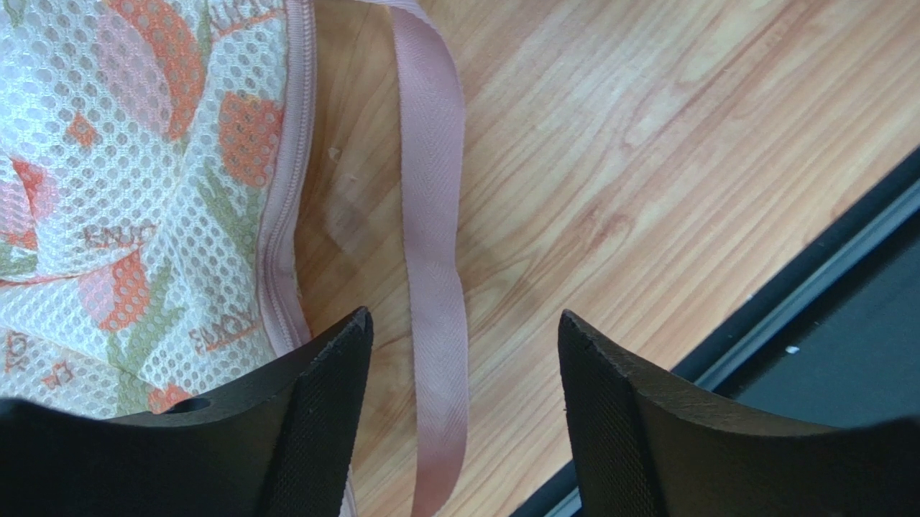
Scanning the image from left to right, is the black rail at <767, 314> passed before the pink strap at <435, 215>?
No.
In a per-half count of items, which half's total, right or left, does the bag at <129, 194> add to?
Left.
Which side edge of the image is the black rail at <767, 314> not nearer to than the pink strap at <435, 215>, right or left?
Left.
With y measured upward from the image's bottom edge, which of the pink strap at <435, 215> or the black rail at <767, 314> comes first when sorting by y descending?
The pink strap.
